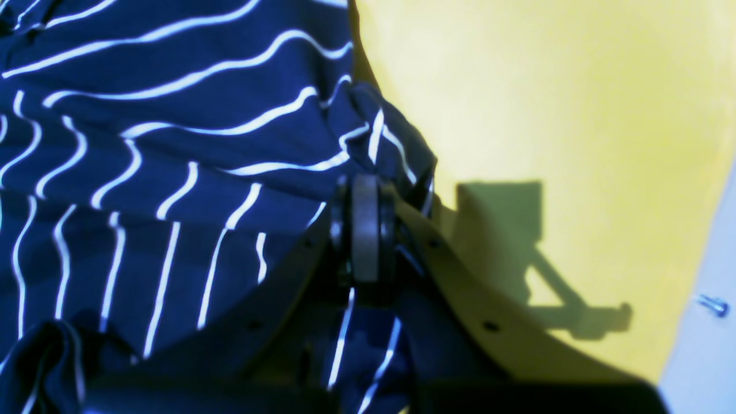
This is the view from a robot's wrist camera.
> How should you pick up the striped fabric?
Pinch a fold and lift gently
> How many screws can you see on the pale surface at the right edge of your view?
One
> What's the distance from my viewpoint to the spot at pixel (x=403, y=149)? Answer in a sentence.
The spot at pixel (x=403, y=149) sits 14.3 centimeters from the camera.
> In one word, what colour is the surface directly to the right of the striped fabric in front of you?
Yellow
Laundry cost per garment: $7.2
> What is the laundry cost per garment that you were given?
The laundry cost is $7.2 per garment.
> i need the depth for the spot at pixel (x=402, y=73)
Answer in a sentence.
The spot at pixel (x=402, y=73) lies at roughly 16.6 centimeters from the camera.
